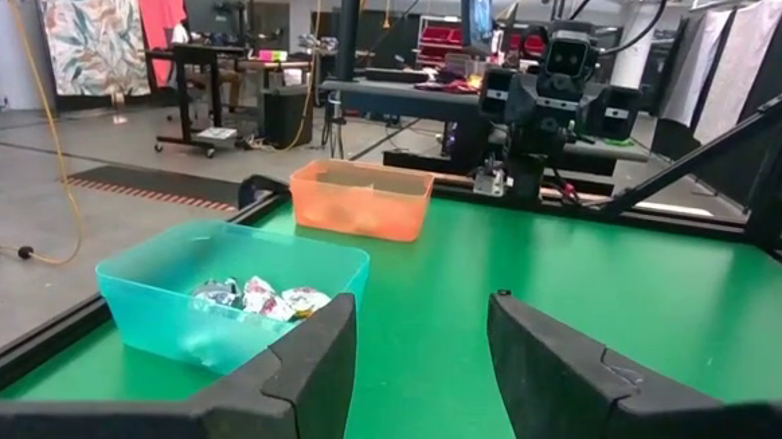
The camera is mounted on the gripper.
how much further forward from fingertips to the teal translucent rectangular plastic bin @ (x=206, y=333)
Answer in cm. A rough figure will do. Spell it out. sixteen centimetres
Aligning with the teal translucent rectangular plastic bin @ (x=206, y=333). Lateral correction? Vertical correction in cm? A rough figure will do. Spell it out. left by thirteen centimetres, then down by eleven centimetres
